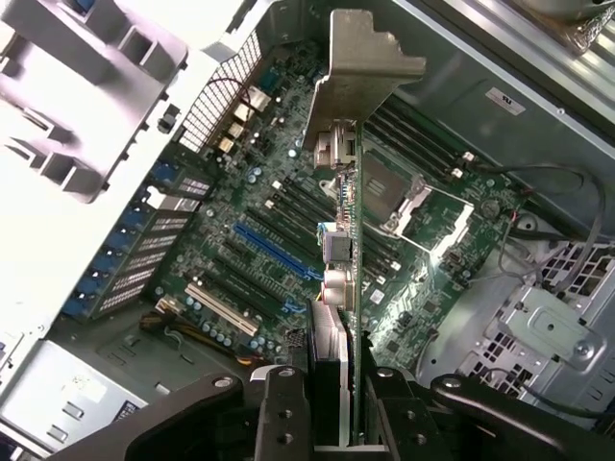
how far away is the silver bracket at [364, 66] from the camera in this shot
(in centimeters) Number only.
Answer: 9.3
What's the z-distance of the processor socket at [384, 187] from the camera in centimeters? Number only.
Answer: 39.9
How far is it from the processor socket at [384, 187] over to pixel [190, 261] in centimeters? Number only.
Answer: 22.0
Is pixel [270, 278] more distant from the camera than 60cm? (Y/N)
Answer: N.
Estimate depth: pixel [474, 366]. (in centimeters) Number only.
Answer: 41.8
